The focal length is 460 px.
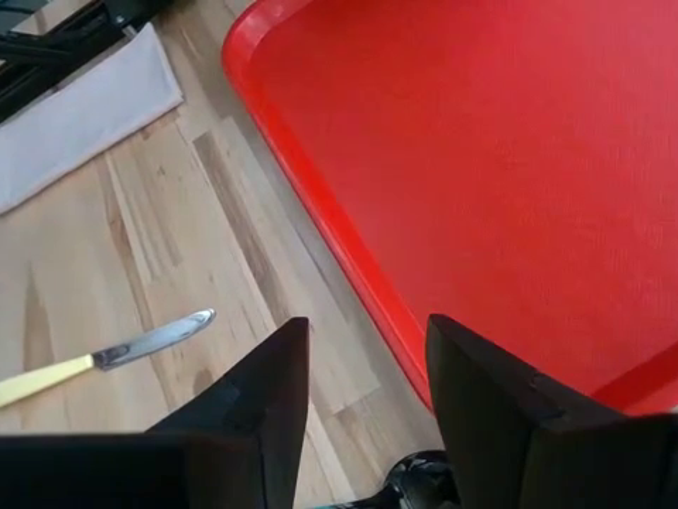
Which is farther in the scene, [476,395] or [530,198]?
[530,198]

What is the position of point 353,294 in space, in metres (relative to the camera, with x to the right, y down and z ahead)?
(0.010, 0.027, 0.309)

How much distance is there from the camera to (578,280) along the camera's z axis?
26.8 centimetres

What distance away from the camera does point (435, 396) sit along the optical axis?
0.09 metres

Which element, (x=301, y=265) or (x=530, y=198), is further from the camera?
(x=301, y=265)

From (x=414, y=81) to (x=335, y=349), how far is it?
0.722ft

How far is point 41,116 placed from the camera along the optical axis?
50.6 cm

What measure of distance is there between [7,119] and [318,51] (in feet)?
1.31

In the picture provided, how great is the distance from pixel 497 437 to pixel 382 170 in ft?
0.94

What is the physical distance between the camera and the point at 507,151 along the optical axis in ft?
1.04

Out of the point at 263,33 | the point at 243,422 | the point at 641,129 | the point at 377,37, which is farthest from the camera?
the point at 263,33

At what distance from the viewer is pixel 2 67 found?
21.34 inches

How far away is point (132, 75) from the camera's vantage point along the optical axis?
19.10 inches

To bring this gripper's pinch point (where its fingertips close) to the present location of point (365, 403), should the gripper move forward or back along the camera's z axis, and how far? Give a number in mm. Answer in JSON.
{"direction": "forward", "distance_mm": 168}

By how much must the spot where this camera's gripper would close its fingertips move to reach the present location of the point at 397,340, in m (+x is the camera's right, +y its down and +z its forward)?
(0.028, 0.031, 0.159)

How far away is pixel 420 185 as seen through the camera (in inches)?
12.82

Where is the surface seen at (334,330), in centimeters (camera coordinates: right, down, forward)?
(-0.4, 5.0, 30.2)

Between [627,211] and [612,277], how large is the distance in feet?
0.14

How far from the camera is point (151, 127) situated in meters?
0.44

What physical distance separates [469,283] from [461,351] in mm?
212

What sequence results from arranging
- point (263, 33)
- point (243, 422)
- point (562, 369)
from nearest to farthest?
1. point (243, 422)
2. point (562, 369)
3. point (263, 33)

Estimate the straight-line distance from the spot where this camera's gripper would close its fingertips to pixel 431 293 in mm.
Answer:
189

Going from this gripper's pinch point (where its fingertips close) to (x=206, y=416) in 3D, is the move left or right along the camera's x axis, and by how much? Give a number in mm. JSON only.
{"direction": "left", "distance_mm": 24}

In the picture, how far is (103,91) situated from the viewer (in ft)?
1.60

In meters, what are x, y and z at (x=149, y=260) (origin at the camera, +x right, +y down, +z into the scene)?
(-0.158, 0.005, 0.375)

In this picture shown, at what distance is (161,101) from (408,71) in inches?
9.74

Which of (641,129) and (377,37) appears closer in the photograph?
(641,129)
